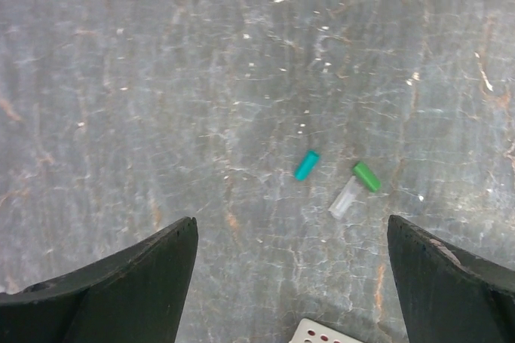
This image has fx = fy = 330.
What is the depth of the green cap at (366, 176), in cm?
31.0
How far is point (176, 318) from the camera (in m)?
0.12
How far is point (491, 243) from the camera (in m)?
0.30
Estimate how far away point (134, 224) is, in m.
0.40
